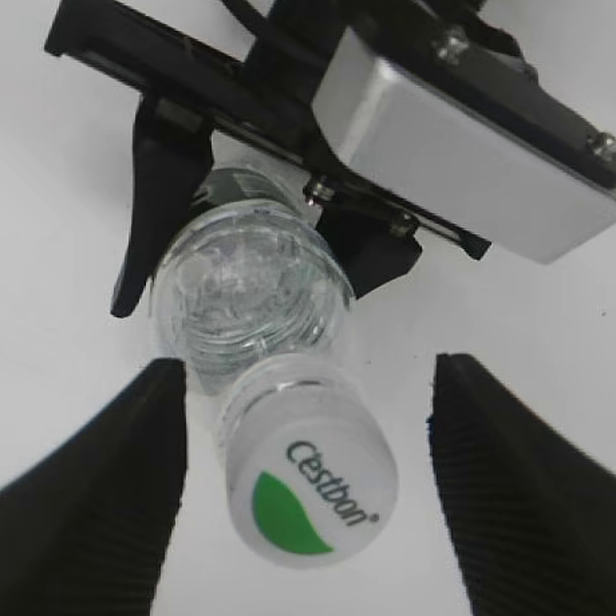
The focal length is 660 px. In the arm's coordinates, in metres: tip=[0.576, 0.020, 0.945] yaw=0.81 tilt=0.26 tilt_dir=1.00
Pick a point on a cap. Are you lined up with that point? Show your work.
Cap: at (305, 474)
Where the gripper would land: (307, 393)
Offset right in the picture ~ -0.002 m
Offset up in the picture ~ -0.014 m
Picture right, in the arm's axes = (cos(yaw), sin(yaw)) = (cos(0.81), sin(0.81)) = (0.689, 0.724)
Picture up, in the arm's axes = (-sin(yaw), cos(yaw)) = (-0.724, 0.689)
Move = offset right * picture right + offset up * picture up = -0.002 * (0.689, 0.724) + (-0.014) * (-0.724, 0.689) = (0.009, -0.011) m
Target = tip + move = (0.576, 0.020) + (0.009, -0.011) = (0.585, 0.009) m
Distance to move = sqrt(0.009**2 + (-0.011)**2) = 0.014 m
Lined up (within 0.02 m)? 0.014 < 0.02, so yes
